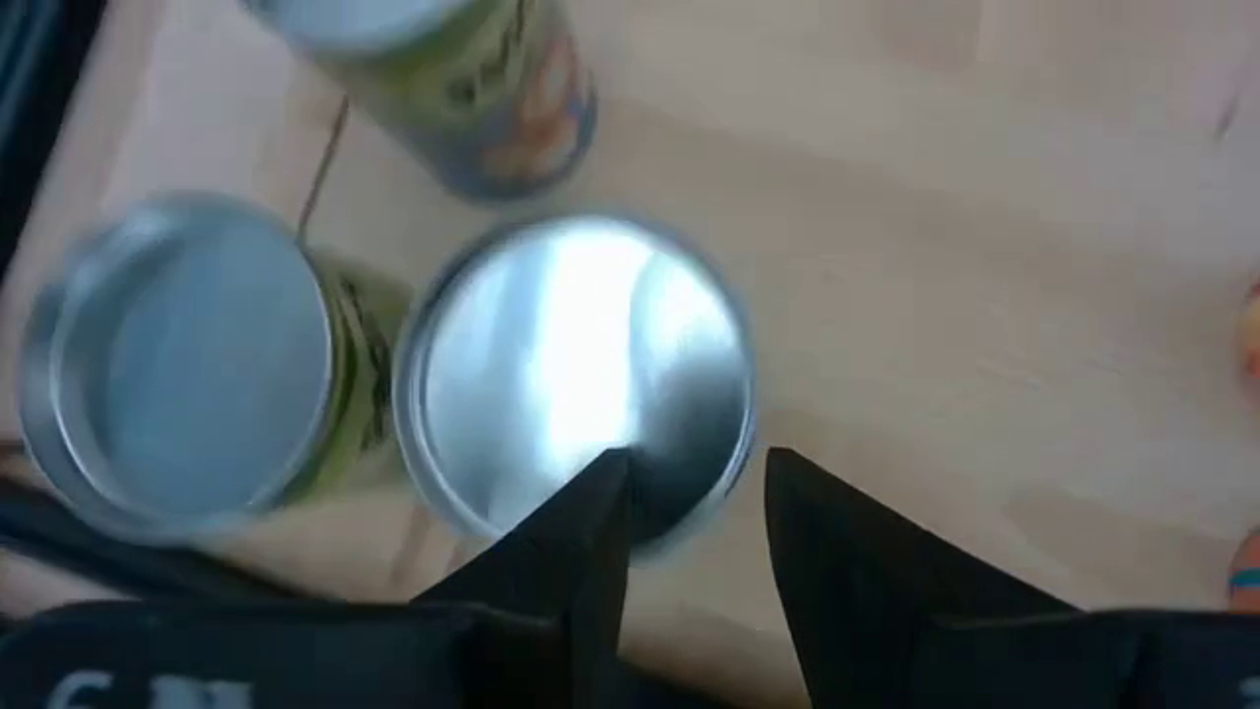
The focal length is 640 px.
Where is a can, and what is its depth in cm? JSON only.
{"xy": [207, 343], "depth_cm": 12.4}
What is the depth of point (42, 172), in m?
0.292
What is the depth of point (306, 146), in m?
0.281
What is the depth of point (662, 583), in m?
0.206
